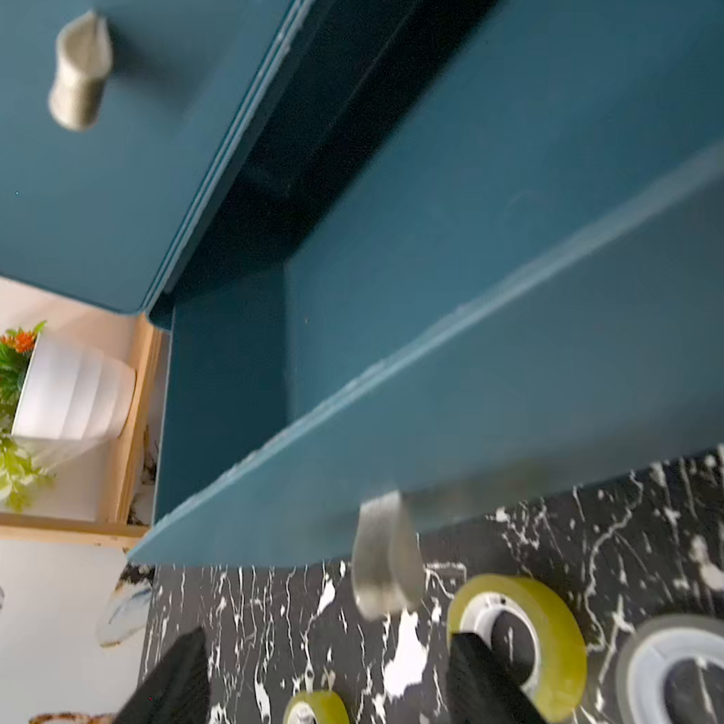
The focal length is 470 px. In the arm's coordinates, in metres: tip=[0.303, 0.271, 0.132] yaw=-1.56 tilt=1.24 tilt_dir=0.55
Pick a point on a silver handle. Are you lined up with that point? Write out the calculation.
Silver handle: at (387, 552)
Where the gripper would land if lowered straight down: (619, 660)
Error right in the image ≈ 0.014 m (measured parallel to the ground, though from here the point appears left of the landing spot)
Error up in the image ≈ 0.017 m
Image right, in the arm's axes = (cos(yaw), sin(yaw)) = (cos(-1.56), sin(-1.56)) = (0.011, -1.000)
Image up, in the arm's axes = (-sin(yaw), cos(yaw)) = (1.000, 0.011)
Move = error right × image right + error up × image up = 0.014 × (0.011, -1.000) + 0.017 × (1.000, 0.011) = (0.017, -0.014) m
New position = tip + move = (0.303, 0.271) + (0.017, -0.014) = (0.320, 0.257) m
Length of the move = √(0.017² + (-0.014)²) = 0.022 m
Lined up (within 0.02 m)? 0.022 ≥ 0.02, so no
